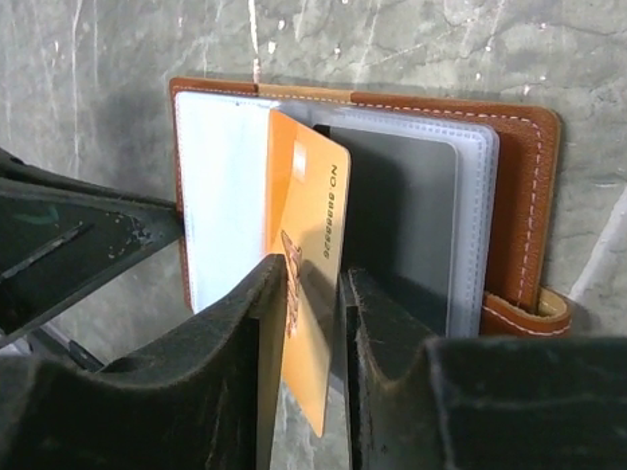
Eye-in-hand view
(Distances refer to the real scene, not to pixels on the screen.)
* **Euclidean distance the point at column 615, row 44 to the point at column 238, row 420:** 0.10 meters
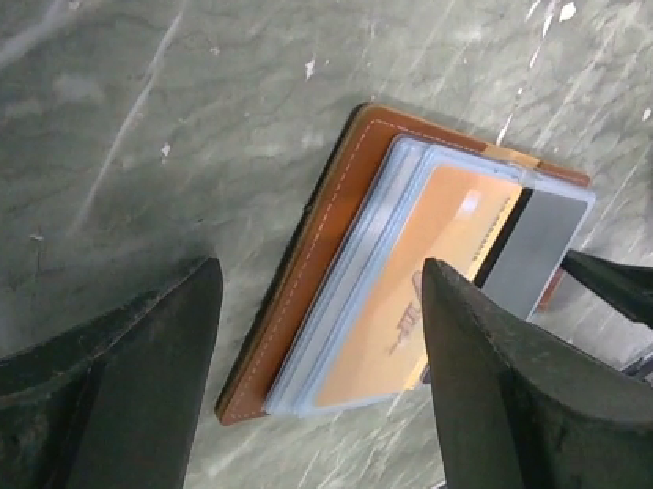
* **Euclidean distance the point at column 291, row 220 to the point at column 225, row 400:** 0.06 meters
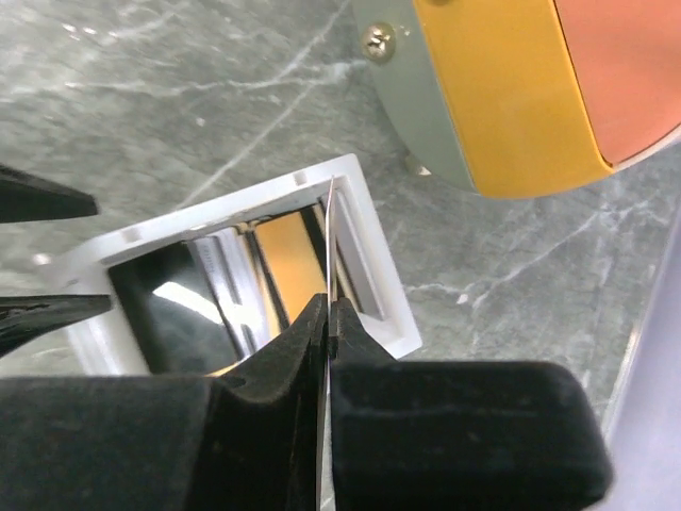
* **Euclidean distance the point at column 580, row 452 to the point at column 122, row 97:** 0.31 meters
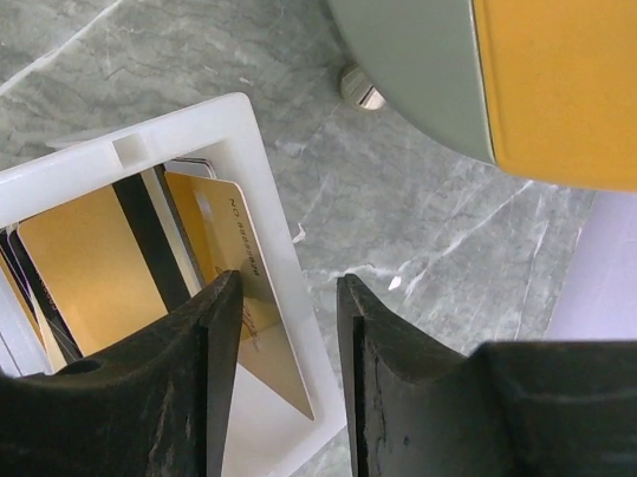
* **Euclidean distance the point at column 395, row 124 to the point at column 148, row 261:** 0.16 meters
